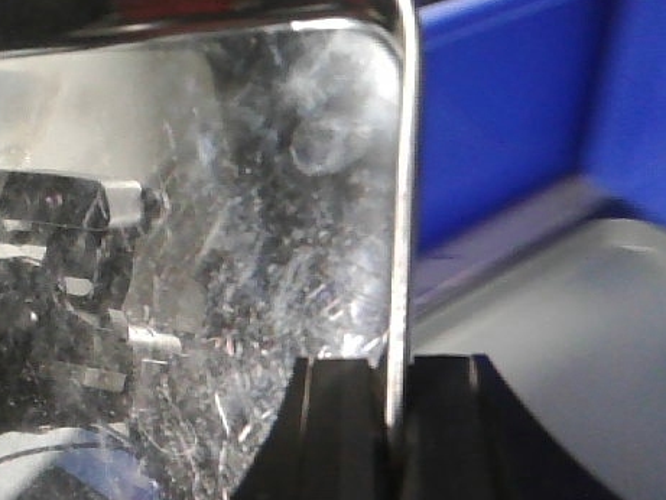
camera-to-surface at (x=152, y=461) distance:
175 millimetres
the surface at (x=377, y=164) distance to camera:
158 millimetres
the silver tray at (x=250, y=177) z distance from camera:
172 millimetres
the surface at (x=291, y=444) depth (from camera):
95 millimetres
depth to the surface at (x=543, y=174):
500 millimetres
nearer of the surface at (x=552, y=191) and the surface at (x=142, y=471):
The surface at (x=142, y=471)
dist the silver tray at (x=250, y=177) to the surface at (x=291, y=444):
90 millimetres
